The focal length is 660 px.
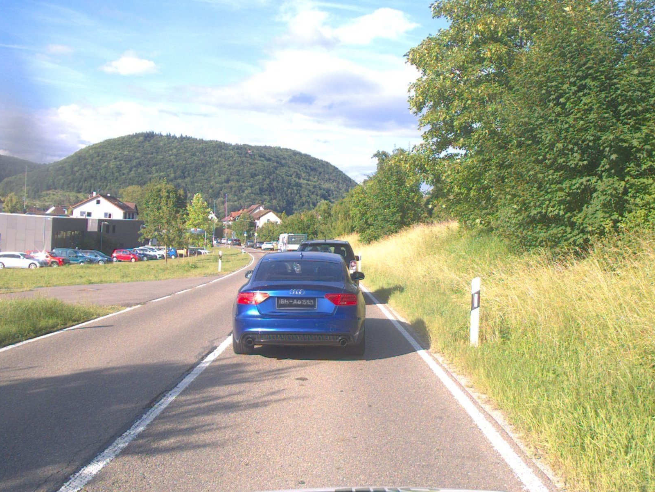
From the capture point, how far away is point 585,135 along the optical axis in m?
15.6

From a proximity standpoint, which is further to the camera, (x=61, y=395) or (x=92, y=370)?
(x=92, y=370)

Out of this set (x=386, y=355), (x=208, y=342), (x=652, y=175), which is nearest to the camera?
(x=386, y=355)

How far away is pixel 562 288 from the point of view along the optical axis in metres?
11.2

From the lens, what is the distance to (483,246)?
2398 cm

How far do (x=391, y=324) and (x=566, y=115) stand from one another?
8.79 metres

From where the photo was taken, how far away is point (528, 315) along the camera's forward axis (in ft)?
31.9

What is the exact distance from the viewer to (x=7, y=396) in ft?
21.6

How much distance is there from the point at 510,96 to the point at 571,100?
21.0 ft

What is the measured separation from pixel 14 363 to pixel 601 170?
47.4ft

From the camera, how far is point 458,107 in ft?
75.1

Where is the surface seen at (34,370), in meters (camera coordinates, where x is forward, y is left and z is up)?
(7.98, 3.48, -1.40)

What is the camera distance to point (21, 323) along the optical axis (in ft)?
35.6

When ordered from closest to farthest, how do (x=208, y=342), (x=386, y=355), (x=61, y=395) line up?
1. (x=61, y=395)
2. (x=386, y=355)
3. (x=208, y=342)

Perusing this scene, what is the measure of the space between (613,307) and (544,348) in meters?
1.66

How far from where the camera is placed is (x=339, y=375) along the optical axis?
7813mm

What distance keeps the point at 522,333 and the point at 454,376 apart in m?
2.00

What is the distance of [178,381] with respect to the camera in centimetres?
731

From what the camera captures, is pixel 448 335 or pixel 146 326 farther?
pixel 146 326

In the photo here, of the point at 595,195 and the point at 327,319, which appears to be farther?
the point at 595,195

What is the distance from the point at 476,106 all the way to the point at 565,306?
12.2m

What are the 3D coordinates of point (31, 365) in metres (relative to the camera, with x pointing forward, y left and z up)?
(8.31, 3.65, -1.40)

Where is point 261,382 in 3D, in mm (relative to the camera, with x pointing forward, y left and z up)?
(8047, 796, -1571)
